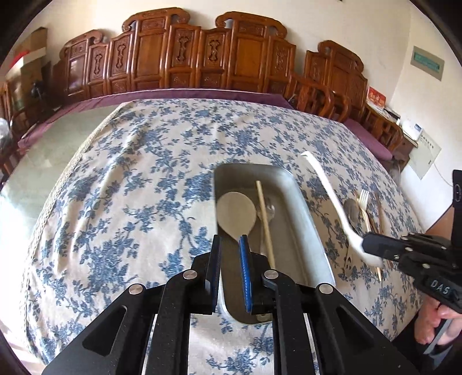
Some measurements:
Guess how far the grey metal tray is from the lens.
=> 0.22 metres.
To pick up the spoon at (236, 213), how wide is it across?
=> 0.06 metres.
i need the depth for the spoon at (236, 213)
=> 0.24 metres.
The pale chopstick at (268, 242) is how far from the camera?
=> 0.22 metres.
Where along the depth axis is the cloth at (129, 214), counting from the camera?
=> 0.24 metres.
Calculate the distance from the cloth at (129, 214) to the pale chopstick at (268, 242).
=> 0.21 metres.
